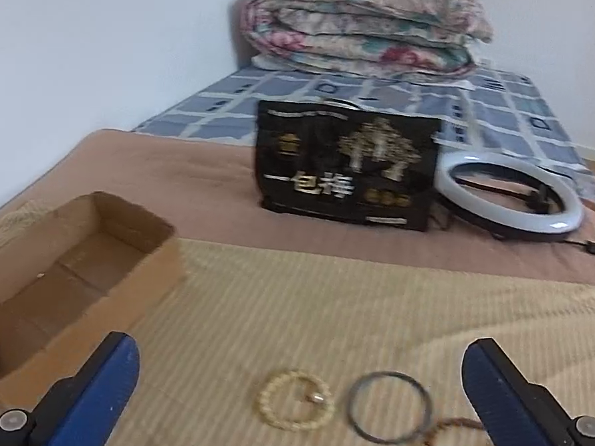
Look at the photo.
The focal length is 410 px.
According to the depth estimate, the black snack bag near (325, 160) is 51 cm from the camera.
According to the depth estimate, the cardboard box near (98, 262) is 45 cm from the camera.
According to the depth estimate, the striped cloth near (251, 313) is 40 cm from the camera.
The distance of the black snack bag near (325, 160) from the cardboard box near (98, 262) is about 31 cm.
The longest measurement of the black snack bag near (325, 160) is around 23 cm.
